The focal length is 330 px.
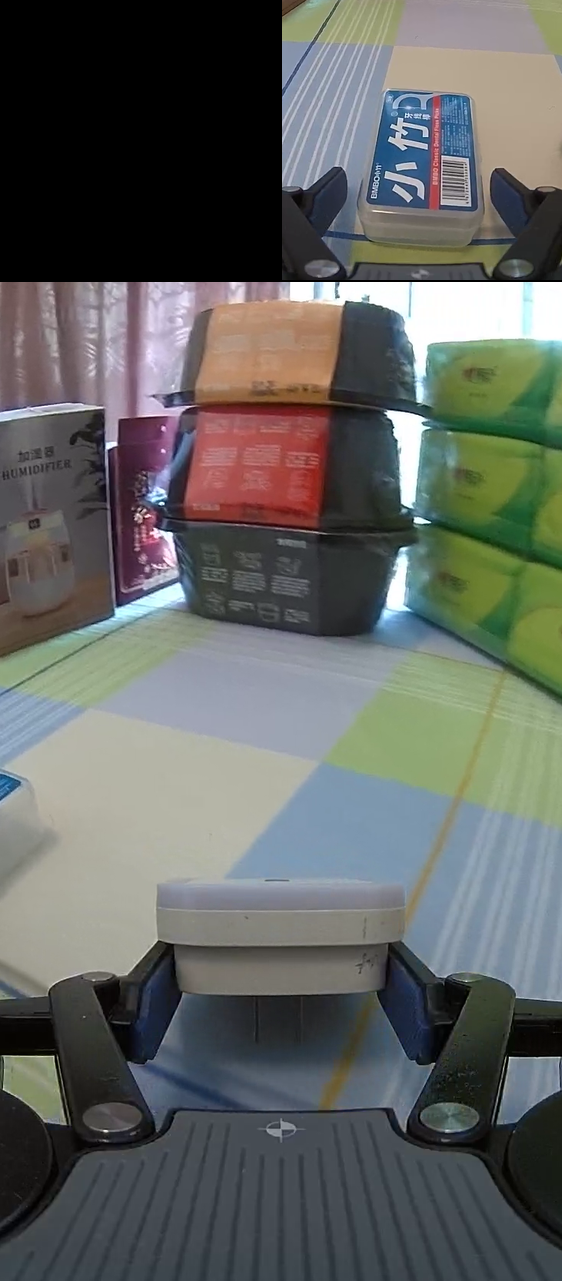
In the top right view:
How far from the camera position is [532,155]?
19.9cm

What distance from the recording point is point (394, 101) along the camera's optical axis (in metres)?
0.169

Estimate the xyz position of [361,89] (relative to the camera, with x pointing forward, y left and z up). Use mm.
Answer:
(231, 43, 36)

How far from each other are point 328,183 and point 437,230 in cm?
4.9

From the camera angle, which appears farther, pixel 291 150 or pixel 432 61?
pixel 432 61

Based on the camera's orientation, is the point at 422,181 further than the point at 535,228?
Yes

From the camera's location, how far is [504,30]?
0.986 ft

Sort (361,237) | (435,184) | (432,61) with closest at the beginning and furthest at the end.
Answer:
(435,184) < (361,237) < (432,61)

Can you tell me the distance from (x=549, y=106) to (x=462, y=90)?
0.066m

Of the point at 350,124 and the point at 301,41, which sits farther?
the point at 301,41

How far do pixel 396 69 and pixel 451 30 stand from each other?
0.258ft

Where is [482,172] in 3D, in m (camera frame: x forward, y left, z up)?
(0.189, -0.035, -0.019)

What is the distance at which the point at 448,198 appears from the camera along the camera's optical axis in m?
0.133

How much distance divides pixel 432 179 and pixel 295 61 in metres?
0.173

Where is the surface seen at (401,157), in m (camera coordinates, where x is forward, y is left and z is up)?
(0.145, 0.009, -0.008)

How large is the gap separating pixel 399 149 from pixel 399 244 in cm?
4.8

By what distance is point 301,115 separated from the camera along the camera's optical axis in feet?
0.690

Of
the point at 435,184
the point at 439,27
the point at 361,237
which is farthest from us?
the point at 439,27

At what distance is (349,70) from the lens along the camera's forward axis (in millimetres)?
245

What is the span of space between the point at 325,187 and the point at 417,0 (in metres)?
0.275

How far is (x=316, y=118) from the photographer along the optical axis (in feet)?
0.687

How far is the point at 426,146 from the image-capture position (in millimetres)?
150

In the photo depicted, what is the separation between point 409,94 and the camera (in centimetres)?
17.4
